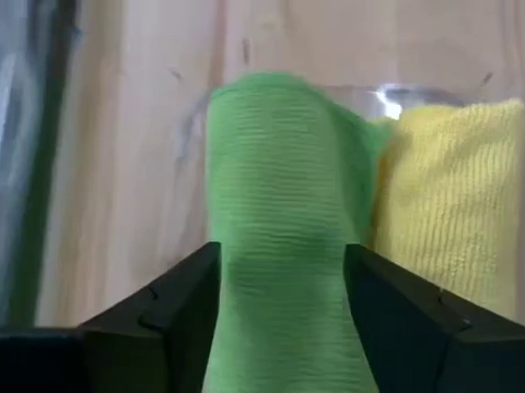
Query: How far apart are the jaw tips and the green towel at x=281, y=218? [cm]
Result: Approximately 1.4 cm.
